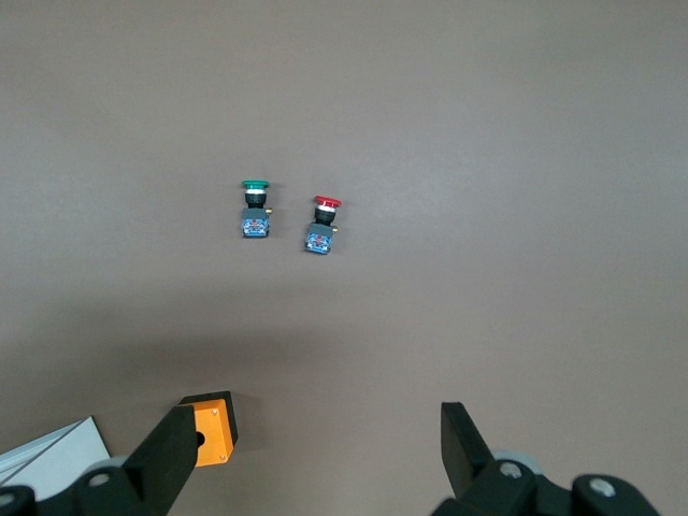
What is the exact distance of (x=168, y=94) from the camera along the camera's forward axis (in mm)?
582

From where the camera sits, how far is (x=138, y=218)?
597 millimetres

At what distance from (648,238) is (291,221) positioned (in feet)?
1.725

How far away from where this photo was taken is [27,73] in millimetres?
576

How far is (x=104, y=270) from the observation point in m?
0.602

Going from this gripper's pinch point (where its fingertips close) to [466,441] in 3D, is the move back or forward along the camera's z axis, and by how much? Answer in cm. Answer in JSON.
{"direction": "back", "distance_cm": 4.4}

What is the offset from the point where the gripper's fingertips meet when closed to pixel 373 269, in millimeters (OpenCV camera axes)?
(50, -46, 445)

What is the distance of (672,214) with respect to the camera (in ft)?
1.988

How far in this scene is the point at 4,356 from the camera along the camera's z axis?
24.00 inches

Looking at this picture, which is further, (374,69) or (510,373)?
(510,373)

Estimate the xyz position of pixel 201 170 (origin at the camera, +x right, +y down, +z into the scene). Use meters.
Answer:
(-0.207, -0.128, 0.592)

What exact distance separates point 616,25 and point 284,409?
28.80 inches

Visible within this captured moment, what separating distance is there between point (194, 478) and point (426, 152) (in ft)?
1.974

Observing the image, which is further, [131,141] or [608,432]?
[608,432]

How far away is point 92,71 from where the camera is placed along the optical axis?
578 mm

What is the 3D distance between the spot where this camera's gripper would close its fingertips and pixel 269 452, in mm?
532

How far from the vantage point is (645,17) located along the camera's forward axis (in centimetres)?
58.1

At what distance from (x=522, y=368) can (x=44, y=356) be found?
28.11 inches

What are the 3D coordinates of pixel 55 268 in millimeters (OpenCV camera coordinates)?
(-424, 12, 600)

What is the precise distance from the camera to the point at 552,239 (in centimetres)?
60.8

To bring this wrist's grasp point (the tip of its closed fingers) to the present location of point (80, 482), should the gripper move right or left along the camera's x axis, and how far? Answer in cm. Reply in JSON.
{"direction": "left", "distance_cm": 5.6}

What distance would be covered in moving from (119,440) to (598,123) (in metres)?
0.848

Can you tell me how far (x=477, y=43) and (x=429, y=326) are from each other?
0.410 m

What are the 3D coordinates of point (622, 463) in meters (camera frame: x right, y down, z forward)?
(0.429, 0.317, 0.639)
